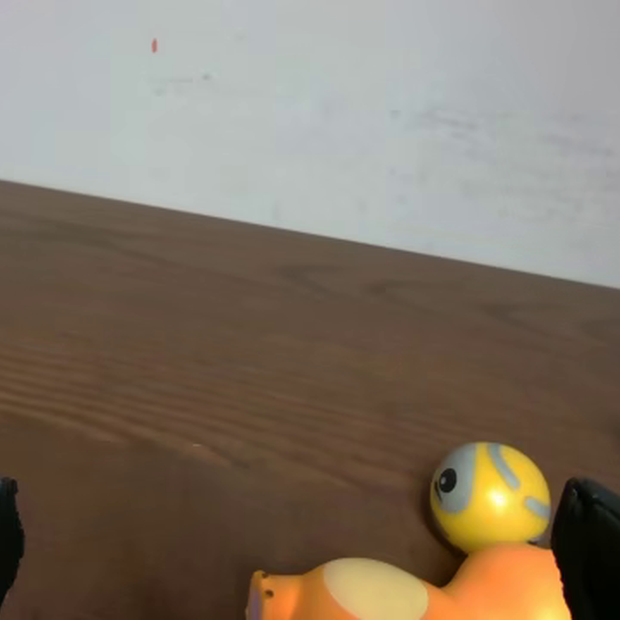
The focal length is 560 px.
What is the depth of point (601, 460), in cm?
36.9
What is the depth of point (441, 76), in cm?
52.2
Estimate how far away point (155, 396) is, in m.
0.367
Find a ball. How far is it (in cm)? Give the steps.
Position in the image: (488, 489)
Opposite edges: (430, 504), (546, 485)
Apparent size = √((546 − 430)² + (504 − 485)²) = 118 px
Actual size ≈ 5.6 cm
Distance from the camera = focal length × actual size / apparent size = 560 × 5.6 / 118 = 26.6 cm
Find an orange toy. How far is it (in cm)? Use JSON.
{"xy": [507, 586], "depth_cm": 21.3}
